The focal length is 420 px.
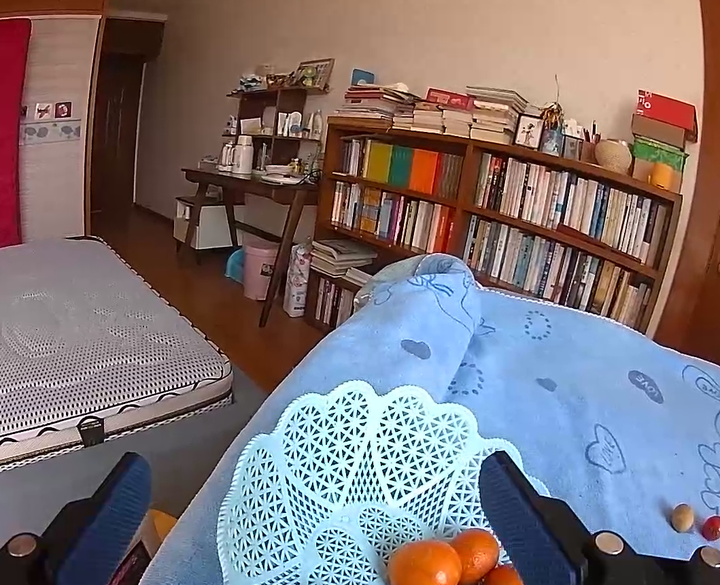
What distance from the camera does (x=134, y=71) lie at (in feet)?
14.60

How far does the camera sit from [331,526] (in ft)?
0.70

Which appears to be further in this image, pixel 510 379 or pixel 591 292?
pixel 591 292

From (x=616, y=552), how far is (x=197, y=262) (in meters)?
3.21

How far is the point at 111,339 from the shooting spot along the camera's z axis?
1033 mm

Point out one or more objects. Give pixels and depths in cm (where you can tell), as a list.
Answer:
- full bookshelf [493,215]: 155.6 cm
- pale blue lattice basket [316,480]: 22.2 cm
- desk [241,181]: 225.3 cm
- tan round fruit [682,517]
- grey mattress [44,344]: 92.4 cm

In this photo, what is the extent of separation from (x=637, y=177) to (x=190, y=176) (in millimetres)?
2629

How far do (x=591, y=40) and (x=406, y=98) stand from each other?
2.861 feet

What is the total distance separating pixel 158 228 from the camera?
12.429 ft

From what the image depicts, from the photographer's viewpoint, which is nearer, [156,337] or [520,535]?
[520,535]

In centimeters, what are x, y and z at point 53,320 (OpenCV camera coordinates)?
(-95.5, 6.3, 105.7)

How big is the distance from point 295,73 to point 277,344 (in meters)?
1.72

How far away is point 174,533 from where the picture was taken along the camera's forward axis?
17.5 cm

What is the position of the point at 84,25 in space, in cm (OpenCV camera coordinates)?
(-208.3, -226.2, 231.3)

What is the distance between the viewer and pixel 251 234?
3053mm

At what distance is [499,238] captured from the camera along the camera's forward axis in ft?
5.16

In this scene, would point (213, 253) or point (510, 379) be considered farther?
point (213, 253)

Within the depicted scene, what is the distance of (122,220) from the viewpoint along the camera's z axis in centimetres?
401.6
